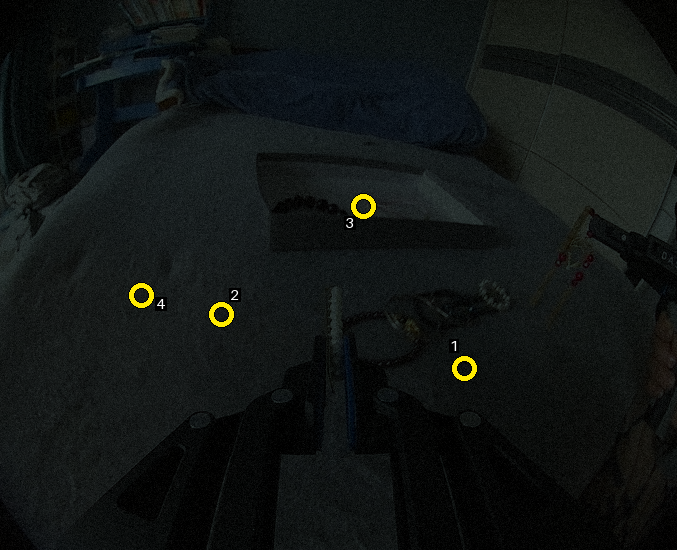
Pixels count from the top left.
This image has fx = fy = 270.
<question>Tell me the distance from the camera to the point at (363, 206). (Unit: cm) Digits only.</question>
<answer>33.7</answer>
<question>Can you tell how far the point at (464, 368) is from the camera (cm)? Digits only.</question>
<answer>16.8</answer>
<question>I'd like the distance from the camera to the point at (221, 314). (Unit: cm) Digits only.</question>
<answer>16.7</answer>
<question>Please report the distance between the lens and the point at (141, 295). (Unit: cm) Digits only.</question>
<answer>15.8</answer>
